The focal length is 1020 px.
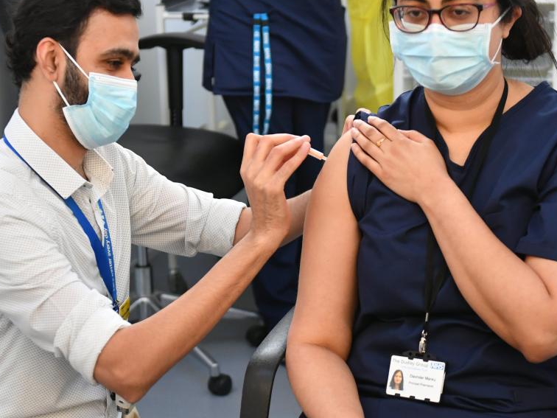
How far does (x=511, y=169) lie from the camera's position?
1.50 meters

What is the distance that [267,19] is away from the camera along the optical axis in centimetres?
283

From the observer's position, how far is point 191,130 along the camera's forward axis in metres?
3.09

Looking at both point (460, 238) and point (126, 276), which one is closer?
point (460, 238)

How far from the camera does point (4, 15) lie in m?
2.58

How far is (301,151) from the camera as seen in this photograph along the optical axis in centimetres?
156

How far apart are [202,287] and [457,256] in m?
0.38

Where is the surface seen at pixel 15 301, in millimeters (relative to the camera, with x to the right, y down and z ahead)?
(-386, 136, 1508)

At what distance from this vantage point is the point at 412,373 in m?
1.47

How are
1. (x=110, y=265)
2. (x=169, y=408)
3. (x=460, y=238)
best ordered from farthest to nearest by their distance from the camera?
(x=169, y=408) → (x=110, y=265) → (x=460, y=238)

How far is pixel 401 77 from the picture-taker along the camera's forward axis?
10.6 feet

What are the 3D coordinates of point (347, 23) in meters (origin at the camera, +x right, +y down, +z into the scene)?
(0.26, -0.70, 3.82)

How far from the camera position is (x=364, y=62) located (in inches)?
141

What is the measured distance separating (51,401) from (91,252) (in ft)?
0.79

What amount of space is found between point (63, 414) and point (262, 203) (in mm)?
465

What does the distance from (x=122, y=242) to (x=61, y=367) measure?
0.25 m

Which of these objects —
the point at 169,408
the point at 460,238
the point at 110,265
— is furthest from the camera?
the point at 169,408

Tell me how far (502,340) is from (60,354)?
0.65m

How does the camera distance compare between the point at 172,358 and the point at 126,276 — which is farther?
the point at 126,276

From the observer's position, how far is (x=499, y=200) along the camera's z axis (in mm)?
1487

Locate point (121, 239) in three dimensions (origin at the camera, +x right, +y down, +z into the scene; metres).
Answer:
(-0.27, 0.05, 1.75)

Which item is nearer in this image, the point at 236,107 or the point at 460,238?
the point at 460,238

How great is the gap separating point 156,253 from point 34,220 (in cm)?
233
